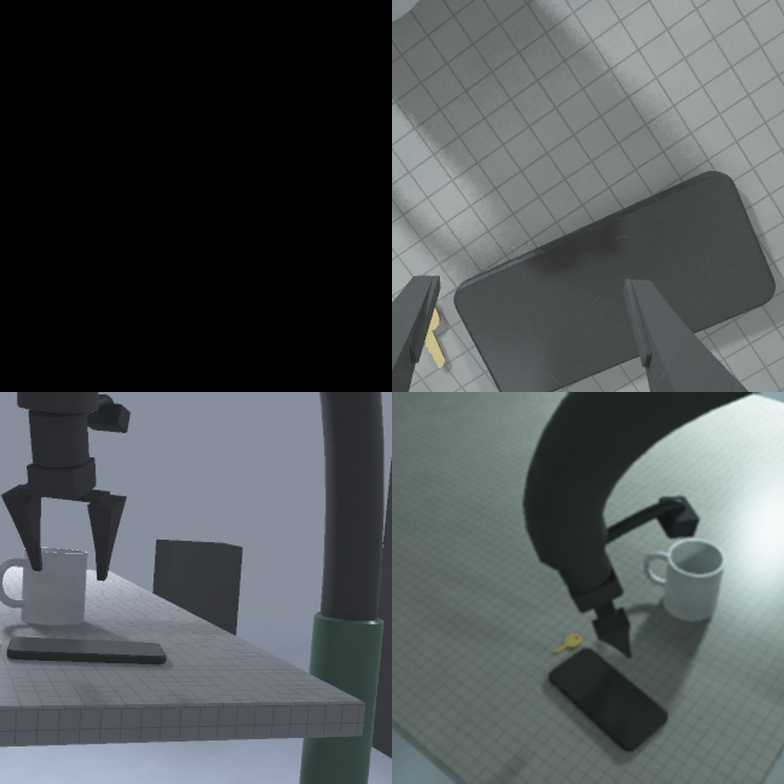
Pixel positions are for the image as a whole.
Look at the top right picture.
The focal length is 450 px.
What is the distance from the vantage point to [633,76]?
0.712ft

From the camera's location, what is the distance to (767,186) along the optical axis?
230mm

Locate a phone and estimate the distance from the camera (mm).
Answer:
(579, 275), 221 mm

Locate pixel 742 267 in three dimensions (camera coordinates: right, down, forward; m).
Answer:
(0.073, 0.034, 0.226)

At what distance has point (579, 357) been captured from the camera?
0.227 m

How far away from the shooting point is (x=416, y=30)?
206mm

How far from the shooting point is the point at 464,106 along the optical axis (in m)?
0.213

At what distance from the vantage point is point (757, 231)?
0.233 m

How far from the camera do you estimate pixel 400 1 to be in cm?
19.0

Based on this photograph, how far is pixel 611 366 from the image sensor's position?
0.229m
